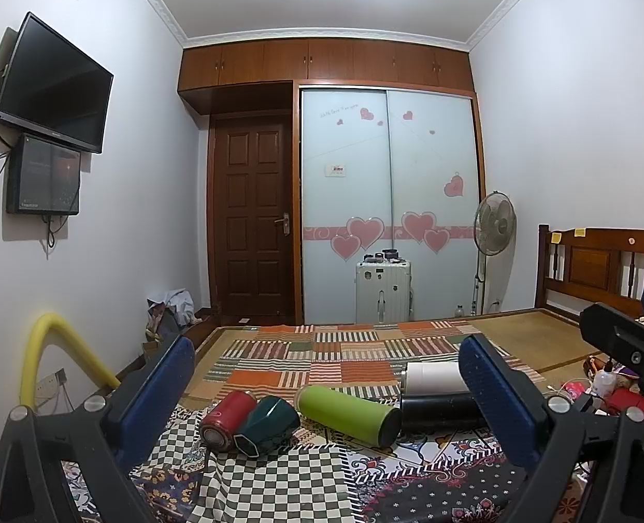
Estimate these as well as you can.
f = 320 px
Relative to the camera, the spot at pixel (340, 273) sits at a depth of 8.0 feet.
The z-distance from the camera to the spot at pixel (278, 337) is 4.8 feet.
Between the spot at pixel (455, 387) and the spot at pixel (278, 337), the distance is 3.5 feet.
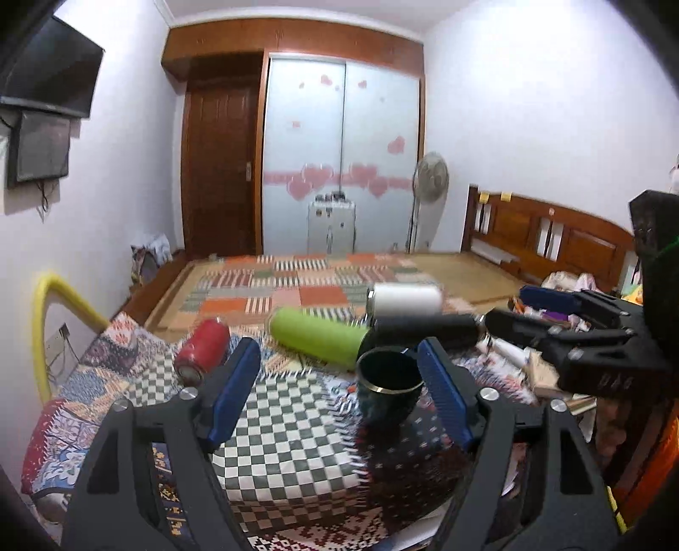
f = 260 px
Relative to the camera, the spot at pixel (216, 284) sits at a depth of 3.6 feet.
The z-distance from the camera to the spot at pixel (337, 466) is 0.7 feet.
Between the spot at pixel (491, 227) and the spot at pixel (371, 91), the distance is 5.3 feet.
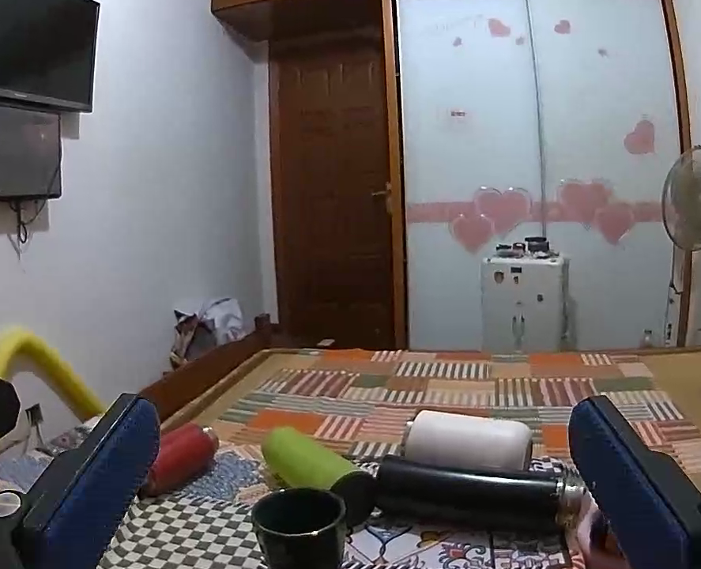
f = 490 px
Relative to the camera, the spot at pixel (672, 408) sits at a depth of 3.3 feet.
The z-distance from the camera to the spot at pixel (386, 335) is 10.3 feet.
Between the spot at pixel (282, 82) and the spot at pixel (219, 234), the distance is 3.8 feet.
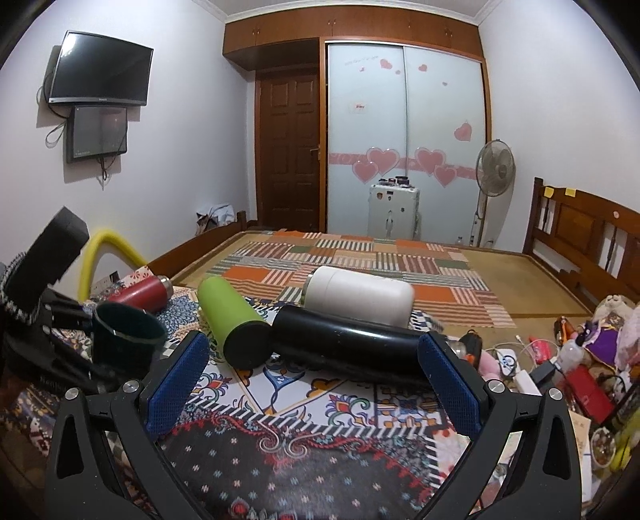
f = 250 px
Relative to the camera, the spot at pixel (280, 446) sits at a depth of 0.6 feet.
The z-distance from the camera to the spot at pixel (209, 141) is 6.3 feet.
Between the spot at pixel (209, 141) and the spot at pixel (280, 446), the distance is 7.8 feet.
